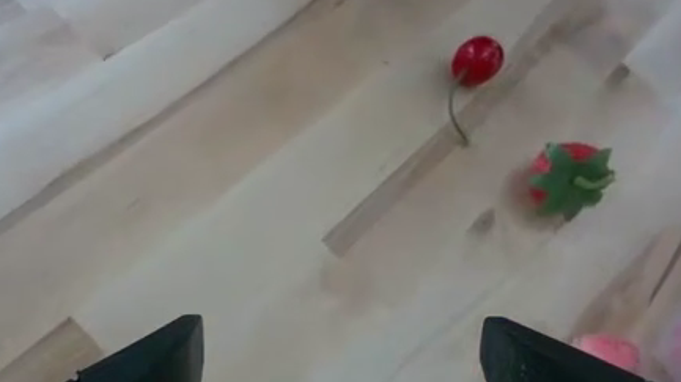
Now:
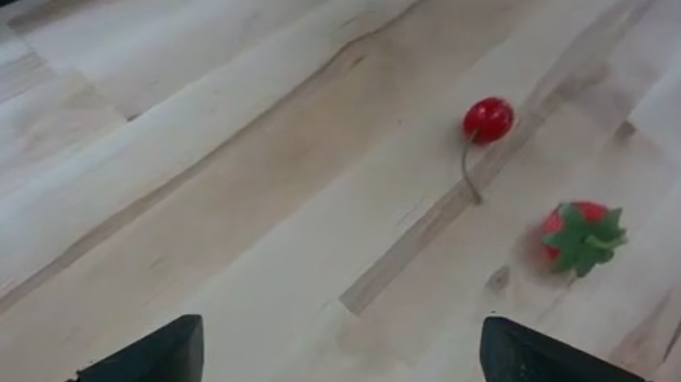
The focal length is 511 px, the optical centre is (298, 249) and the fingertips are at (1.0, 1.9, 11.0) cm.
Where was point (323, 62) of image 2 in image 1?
[304, 2]
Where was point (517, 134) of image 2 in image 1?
[508, 75]
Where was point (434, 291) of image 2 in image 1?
[419, 233]
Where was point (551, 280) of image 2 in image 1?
[537, 223]
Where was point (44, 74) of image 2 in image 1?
[14, 11]
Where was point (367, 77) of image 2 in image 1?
[350, 17]
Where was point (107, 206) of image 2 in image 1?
[84, 146]
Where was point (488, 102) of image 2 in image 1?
[478, 42]
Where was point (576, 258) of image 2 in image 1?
[563, 200]
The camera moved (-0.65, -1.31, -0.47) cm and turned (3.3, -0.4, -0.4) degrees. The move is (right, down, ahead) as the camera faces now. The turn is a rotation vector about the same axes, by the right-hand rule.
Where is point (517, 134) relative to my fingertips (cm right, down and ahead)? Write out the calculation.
Match in image 1: (508, 75)
Lens distortion: small
With the camera's turn undone = (508, 75) rotated by (-3.3, 0.4, 0.4) degrees = (510, 108)
Shift in y = 108 - 134 = -26 px
Pixels from centre = 108 - 249 = -141 px
Depth = (focal length * move down - pixels from centre * move ahead) / shift = (511 * (-1.31) - (-141) * (-0.47)) / (-26) = (-669.41 - 66.27) / (-26) = -735.68 / (-26) = 28.3 cm
Right of the camera = (x - centre x) * depth / focal length = (517 - 298) * 28.3 / 511 = 12.1 cm
Down from the camera = (y - centre y) * depth / focal length = (134 - 249) * 28.3 / 511 = -6.4 cm
Offset = (right, down, depth) - fingertips = (12.1, -6.4, 28.3) - (1.0, 1.9, 11.0) = (11.1, -8.3, 17.3) cm
Between the fingers? no
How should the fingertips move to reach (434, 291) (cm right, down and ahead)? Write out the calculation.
Match in image 1: (419, 233)
Lens distortion: small
With the camera's turn undone = (419, 233) rotated by (-3.3, 0.4, 0.4) degrees = (423, 263)
Shift in y = 263 - 291 = -28 px
Pixels from centre = 263 - 249 = 14 px
Depth = (focal length * move down - pixels from centre * move ahead) / shift = (511 * (-1.31) - 14 * (-0.47)) / (-28) = (-669.41 - (-6.58)) / (-28) = -662.83 / (-28) = 23.7 cm
Right of the camera = (x - centre x) * depth / focal length = (434 - 298) * 23.7 / 511 = 6.3 cm
Down from the camera = (y - centre y) * depth / focal length = (291 - 249) * 23.7 / 511 = 1.9 cm
Offset = (right, down, depth) - fingertips = (6.3, 1.9, 23.7) - (1.0, 1.9, 11.0) = (5.3, 0.0, 12.7) cm
Between the fingers? no
